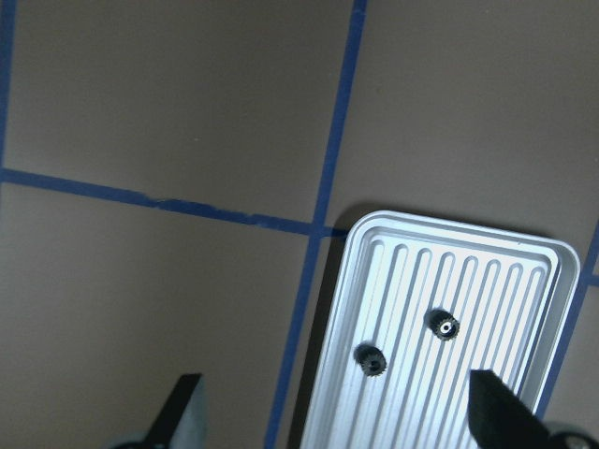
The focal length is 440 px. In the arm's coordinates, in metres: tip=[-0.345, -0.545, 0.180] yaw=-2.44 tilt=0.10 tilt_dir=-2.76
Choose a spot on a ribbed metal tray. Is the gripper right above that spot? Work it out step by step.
Ribbed metal tray: pixel (504, 282)
Where the gripper would land: (295, 264)
Error right in the picture ≈ 0.174 m
Error up in the picture ≈ -0.024 m
Picture right, in the arm's axes = (cos(yaw), sin(yaw)) = (cos(-2.44), sin(-2.44)) = (-0.764, -0.645)
Picture up, in the arm's axes = (-sin(yaw), cos(yaw)) = (0.645, -0.764)
Move = error right × picture right + error up × picture up = 0.174 × (-0.764, -0.645) + (-0.024) × (0.645, -0.764) = (-0.148, -0.094) m
Target = tip + move = (-0.345, -0.545) + (-0.148, -0.094) = (-0.493, -0.639) m
Length of the move = √((-0.148)² + (-0.094)²) = 0.175 m
Lined up (within 0.02 m)? 0.175 ≥ 0.02, so no
